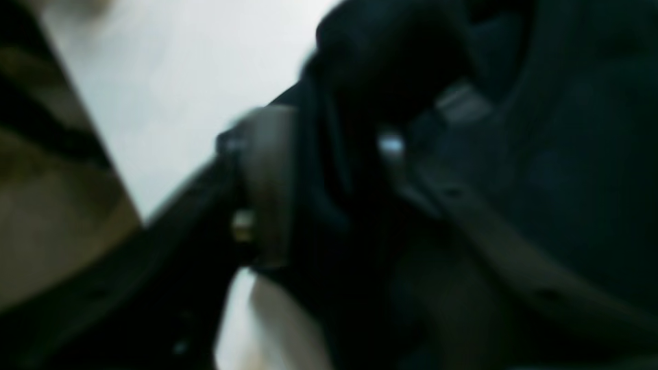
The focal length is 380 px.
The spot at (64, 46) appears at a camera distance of 25.1cm.
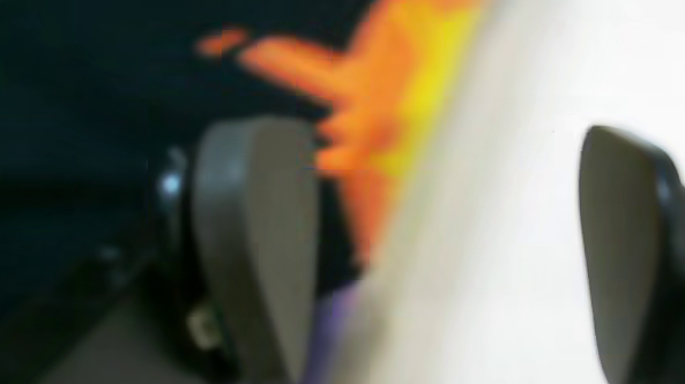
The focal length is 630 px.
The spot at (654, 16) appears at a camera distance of 17.8cm.
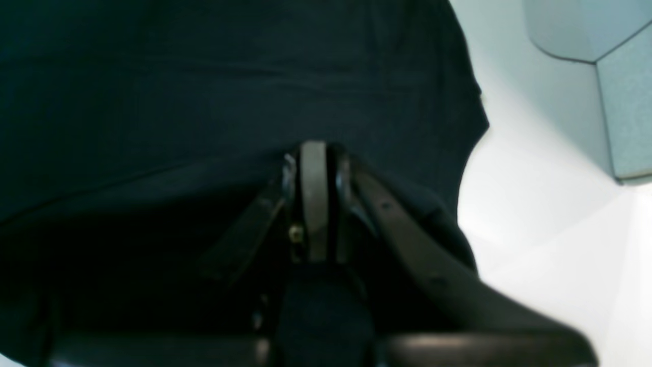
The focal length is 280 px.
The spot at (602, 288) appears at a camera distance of 19.6cm.
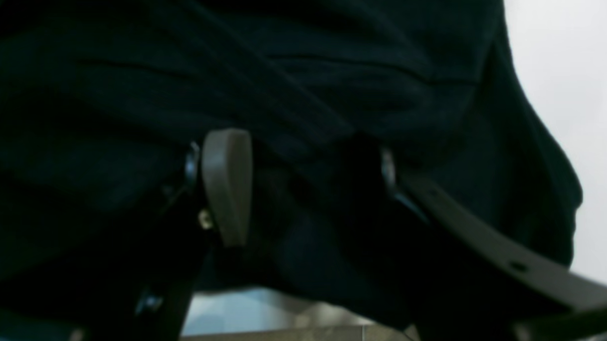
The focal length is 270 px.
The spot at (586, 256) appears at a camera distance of 13.4cm.
